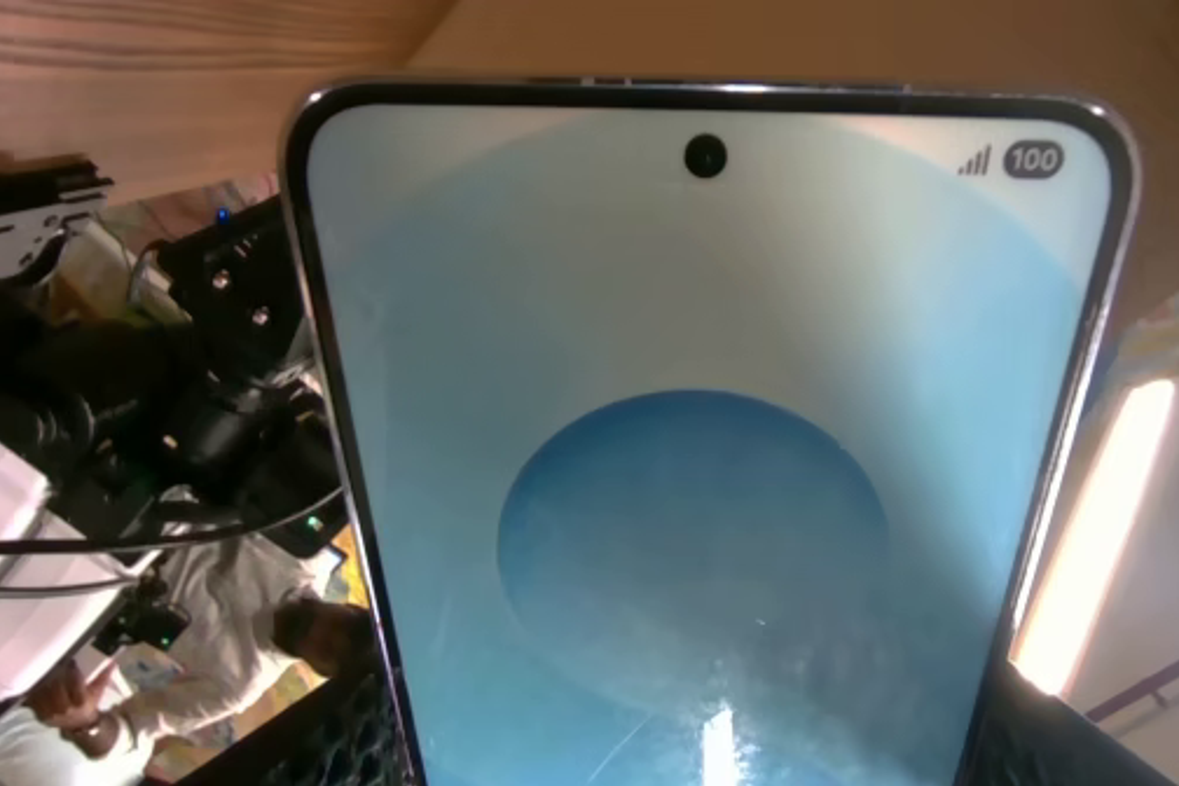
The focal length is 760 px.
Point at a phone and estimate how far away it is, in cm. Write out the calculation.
Location: (712, 307)
Endpoints: (342, 460), (1060, 460)
Size in pixels = 1060 - 342 = 718 px
Actual size: about 7.0 cm
Distance = focal length * actual size / size in pixels = 760 * 7.0 / 718 = 7.4 cm
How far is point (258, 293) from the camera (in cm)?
32.0
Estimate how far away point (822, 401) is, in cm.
7.2
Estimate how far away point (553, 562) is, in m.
0.080
